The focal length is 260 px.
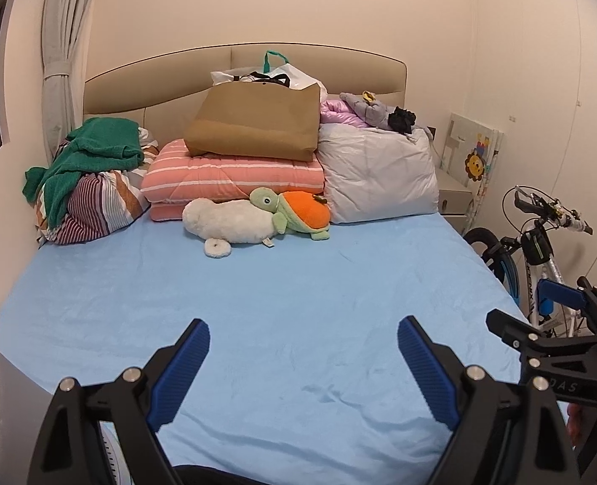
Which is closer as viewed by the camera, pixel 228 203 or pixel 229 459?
pixel 229 459

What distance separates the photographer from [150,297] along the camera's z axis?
0.557 metres

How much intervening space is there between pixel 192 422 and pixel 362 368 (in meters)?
0.334

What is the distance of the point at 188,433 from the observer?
0.318 m

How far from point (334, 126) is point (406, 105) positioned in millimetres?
781

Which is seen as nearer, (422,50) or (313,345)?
(313,345)

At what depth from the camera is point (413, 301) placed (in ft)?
1.937

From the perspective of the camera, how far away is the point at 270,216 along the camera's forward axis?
74.6 centimetres

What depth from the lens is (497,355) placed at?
0.440 m

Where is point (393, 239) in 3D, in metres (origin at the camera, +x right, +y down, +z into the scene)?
(0.309, -0.012, 0.800)

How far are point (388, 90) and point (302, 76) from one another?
19.63 inches

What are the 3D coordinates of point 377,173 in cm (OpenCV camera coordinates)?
(25.2, -22.4, 78.9)

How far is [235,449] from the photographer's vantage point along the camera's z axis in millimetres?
309

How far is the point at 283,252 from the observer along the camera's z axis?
71.7cm

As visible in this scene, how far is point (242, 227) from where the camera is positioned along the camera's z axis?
0.698m

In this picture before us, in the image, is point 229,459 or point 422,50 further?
point 422,50

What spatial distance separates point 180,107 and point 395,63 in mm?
1095

